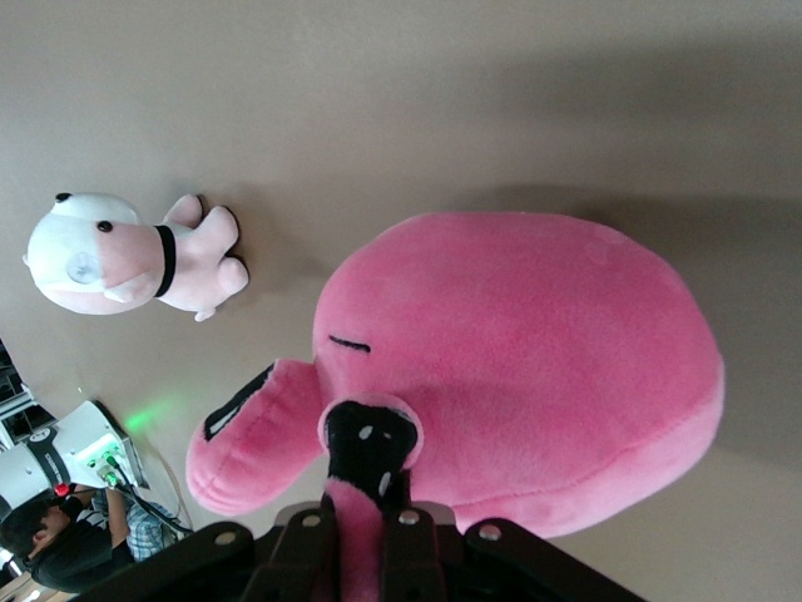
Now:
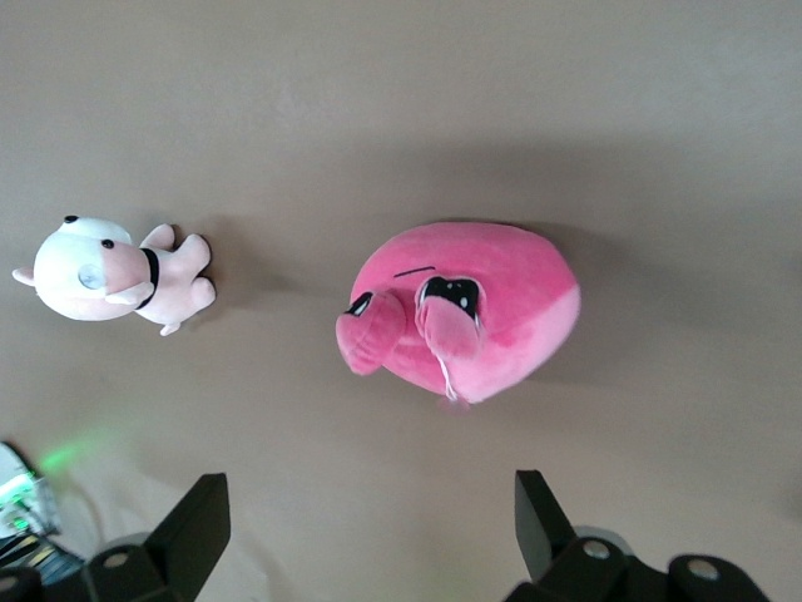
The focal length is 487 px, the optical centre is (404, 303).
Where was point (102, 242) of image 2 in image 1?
[97, 225]
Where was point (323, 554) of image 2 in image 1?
hidden
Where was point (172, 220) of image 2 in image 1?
[197, 189]
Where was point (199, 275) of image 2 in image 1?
[227, 255]
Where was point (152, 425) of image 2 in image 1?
[206, 406]
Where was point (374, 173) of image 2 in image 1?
[420, 123]
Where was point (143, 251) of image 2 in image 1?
[158, 230]
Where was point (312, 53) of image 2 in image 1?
out of view
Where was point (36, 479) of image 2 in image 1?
[123, 439]
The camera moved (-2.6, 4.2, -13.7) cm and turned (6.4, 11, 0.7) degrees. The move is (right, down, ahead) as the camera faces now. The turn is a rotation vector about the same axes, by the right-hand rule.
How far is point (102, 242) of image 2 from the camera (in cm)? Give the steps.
In image 1: (97, 225)
Lens distortion: small
Without the rotation = (97, 225) rotated by (-6.4, -11, -0.7) degrees = (-49, 277)
Parallax in x = -49 - 102 = -151 px
Pixels from centre = -49 - 404 = -453 px
Depth = (focal length · move right - pixels from centre · move ahead) / parallax = (487 · (-2.6) - (-453) · (-13.7)) / (-151) = (-1266.2 - 6206.1) / (-151) = -7472.3 / (-151) = 49.5 cm
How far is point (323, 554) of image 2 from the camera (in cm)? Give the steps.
In image 1: hidden, so can't triangulate
Estimated depth ≈ 70.9 cm
